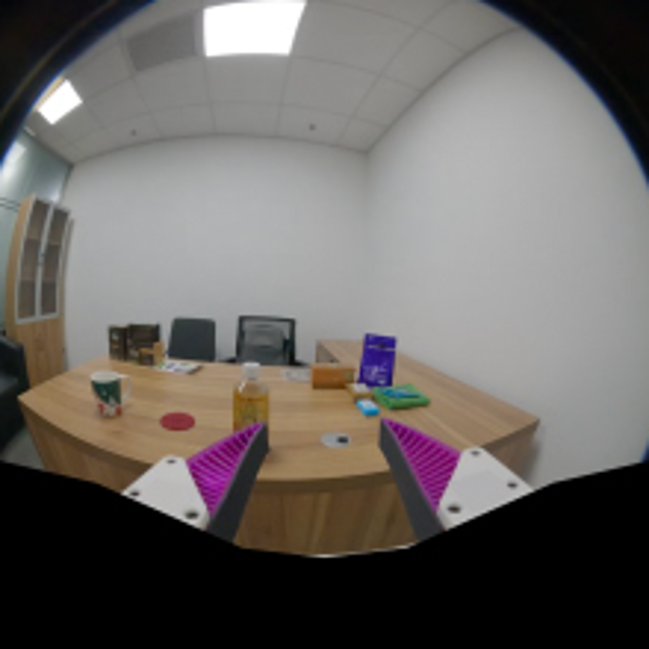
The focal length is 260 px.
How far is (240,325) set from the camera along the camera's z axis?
1.74 metres

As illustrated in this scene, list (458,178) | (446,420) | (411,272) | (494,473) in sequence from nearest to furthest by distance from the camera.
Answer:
(494,473) < (446,420) < (458,178) < (411,272)

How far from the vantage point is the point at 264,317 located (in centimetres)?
180.1

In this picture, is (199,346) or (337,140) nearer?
(199,346)

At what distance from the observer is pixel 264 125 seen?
5.649ft

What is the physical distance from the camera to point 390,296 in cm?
177.9

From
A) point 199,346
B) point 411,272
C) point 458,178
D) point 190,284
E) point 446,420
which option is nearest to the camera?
point 446,420

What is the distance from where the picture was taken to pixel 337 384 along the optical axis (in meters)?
0.88

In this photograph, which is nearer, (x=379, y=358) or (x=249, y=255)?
(x=379, y=358)

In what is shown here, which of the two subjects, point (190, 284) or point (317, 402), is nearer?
point (317, 402)

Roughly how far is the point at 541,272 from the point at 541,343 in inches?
9.61

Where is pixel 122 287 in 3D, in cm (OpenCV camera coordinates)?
(-177.5, -32.0, 171.6)

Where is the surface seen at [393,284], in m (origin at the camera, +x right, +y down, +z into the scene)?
(0.483, -0.278, 1.743)

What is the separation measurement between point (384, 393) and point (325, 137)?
230.3cm

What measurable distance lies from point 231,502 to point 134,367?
3.334 ft

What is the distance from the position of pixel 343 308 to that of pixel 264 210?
1.10 m

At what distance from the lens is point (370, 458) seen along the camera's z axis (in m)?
0.45

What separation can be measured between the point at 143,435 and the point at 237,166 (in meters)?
2.26

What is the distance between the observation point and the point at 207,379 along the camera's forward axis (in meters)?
0.82

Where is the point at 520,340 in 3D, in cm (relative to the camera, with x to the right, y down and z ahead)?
(71.7, 6.1, 73.6)

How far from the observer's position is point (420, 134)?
126.9cm

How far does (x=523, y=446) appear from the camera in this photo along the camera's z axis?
1.767 feet

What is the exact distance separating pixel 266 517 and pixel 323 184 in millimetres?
2407
